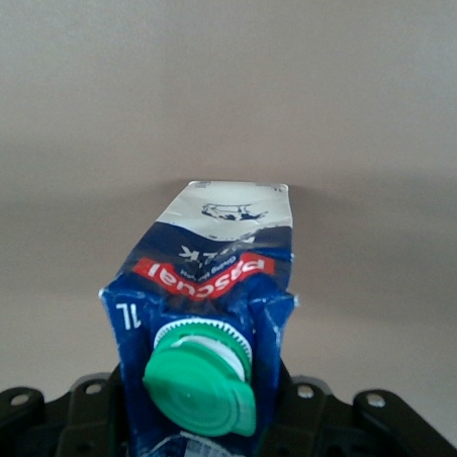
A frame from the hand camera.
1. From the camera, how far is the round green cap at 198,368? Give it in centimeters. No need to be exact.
11 cm
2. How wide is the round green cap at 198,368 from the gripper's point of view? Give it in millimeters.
31 mm
